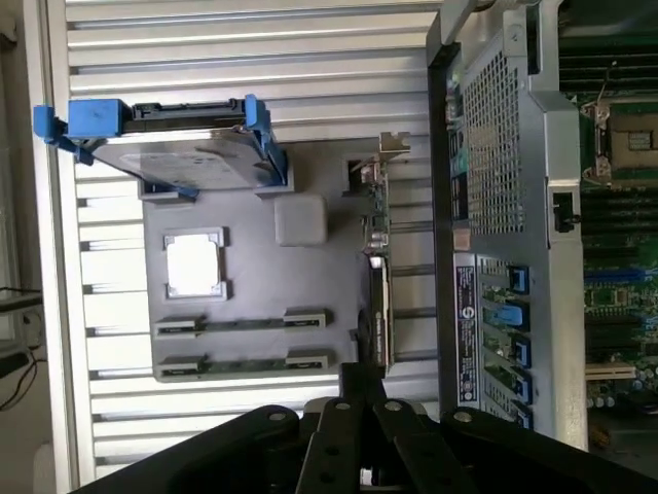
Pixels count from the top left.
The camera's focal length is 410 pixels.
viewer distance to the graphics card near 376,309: 29 centimeters
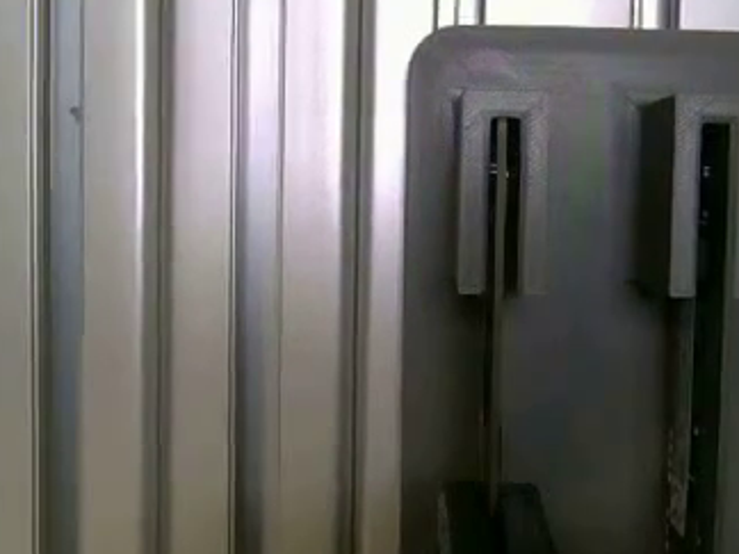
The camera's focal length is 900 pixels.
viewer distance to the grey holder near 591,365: 18 centimeters
